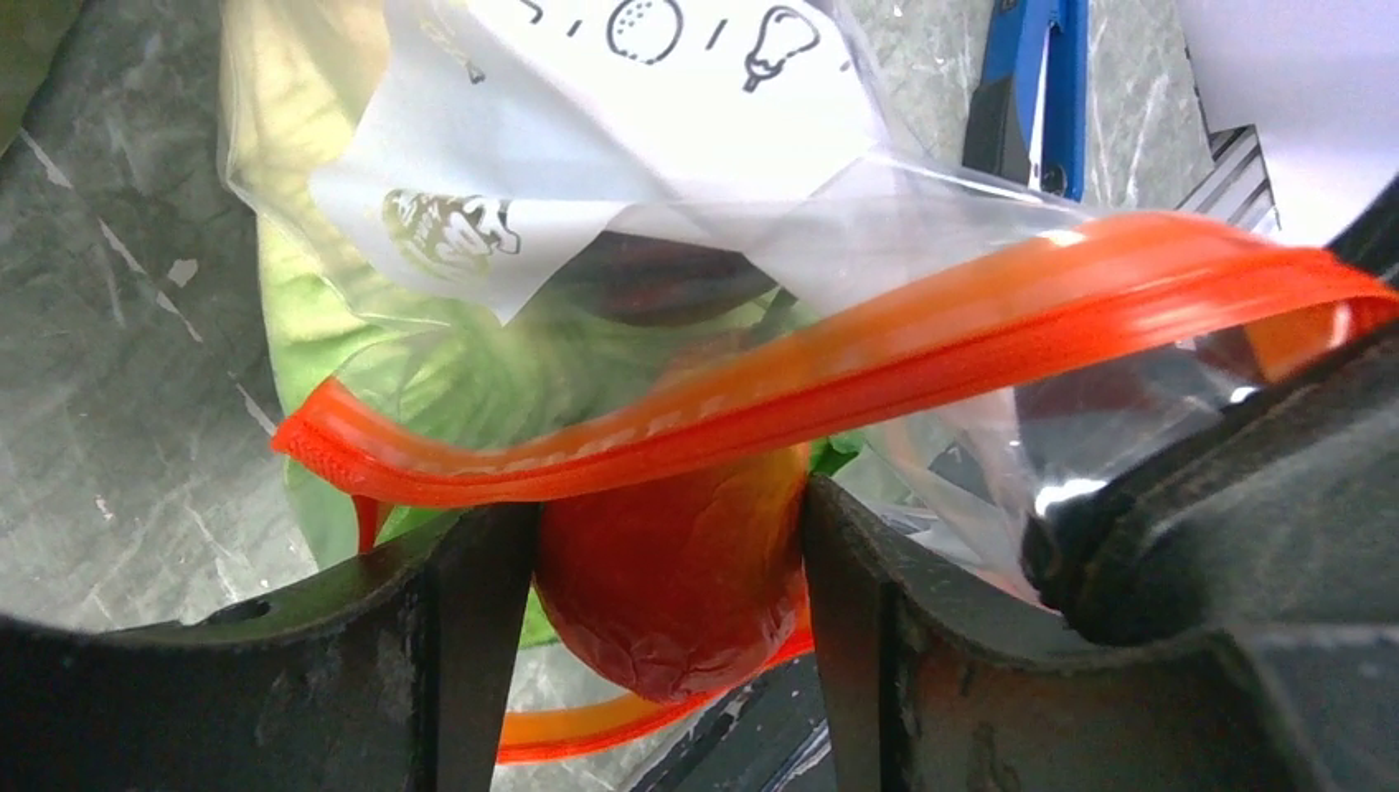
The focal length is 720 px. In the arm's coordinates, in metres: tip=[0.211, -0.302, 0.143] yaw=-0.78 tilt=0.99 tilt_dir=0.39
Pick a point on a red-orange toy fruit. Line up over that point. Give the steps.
Red-orange toy fruit: at (667, 573)
Where the gripper would land: (668, 484)
Gap right in the picture: about -0.011 m
Gap up in the picture: about -0.013 m
Picture right, in the arm's axes = (cos(yaw), sin(yaw)) = (cos(-0.78), sin(-0.78)) = (0.711, -0.703)
Picture up, in the arm's axes = (-sin(yaw), cos(yaw)) = (0.703, 0.711)
Move = gap right * picture right + gap up * picture up = -0.011 * (0.711, -0.703) + (-0.013) * (0.703, 0.711) = (-0.017, -0.002) m
New position = tip + move = (0.211, -0.302) + (-0.017, -0.002) = (0.194, -0.304) m
Distance to move = sqrt((-0.017)^2 + (-0.002)^2) = 0.017 m
Lined up before moving (within 0.02 m)? 0.017 < 0.02, so yes
